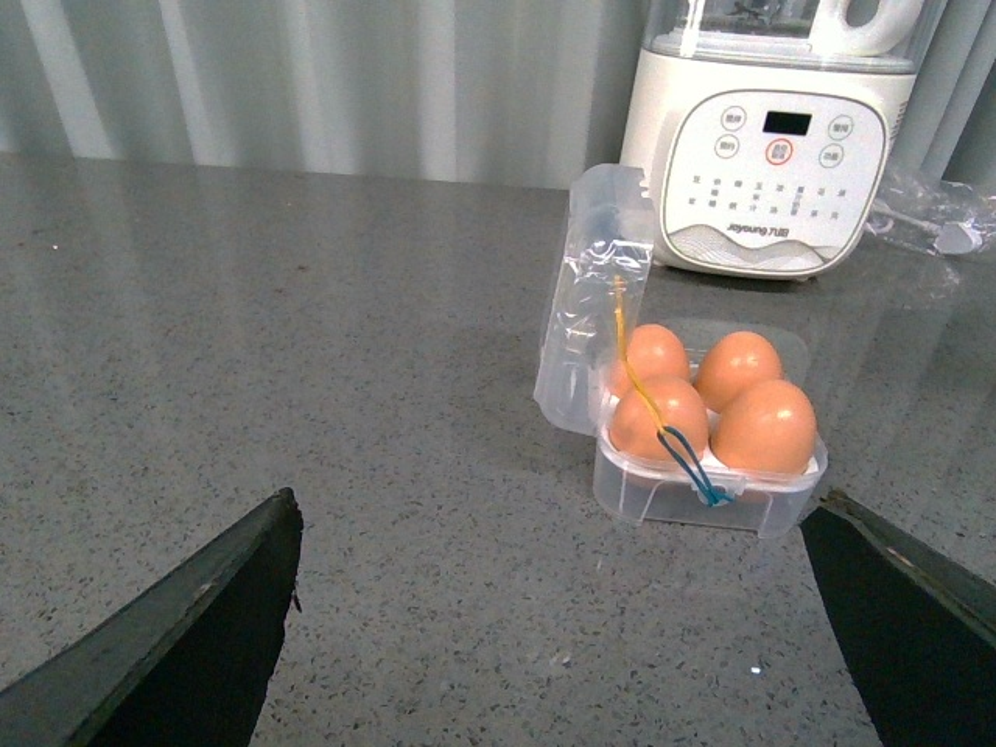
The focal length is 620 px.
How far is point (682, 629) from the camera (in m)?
0.24
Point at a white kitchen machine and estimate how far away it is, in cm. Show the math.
Position in the image: (769, 105)
Edge pixels: (624, 139), (894, 139)
Apparent size = 894 - 624 = 270 px
Real size ≈ 19.9 cm
Depth = focal length · real size / apparent size = 620 · 19.9 / 270 = 45.7 cm
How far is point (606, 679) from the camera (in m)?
0.22
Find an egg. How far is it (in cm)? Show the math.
Position in the image: (766, 428)
Edge pixels: (760, 470), (768, 380)
Apparent size = √((768 - 760)² + (470 - 380)²) = 90 px
Real size ≈ 4.2 cm
Depth = focal length · real size / apparent size = 620 · 4.2 / 90 = 28.9 cm
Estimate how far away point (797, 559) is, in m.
0.28
